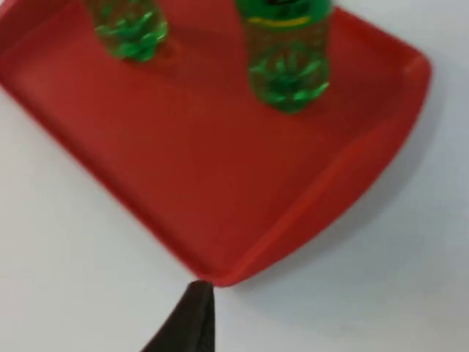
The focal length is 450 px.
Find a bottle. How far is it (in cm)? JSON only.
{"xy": [286, 31], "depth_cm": 28.5}
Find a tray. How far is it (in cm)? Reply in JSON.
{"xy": [233, 180], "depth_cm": 34.7}
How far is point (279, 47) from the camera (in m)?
0.303
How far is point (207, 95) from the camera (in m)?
0.386
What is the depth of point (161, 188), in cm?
35.2
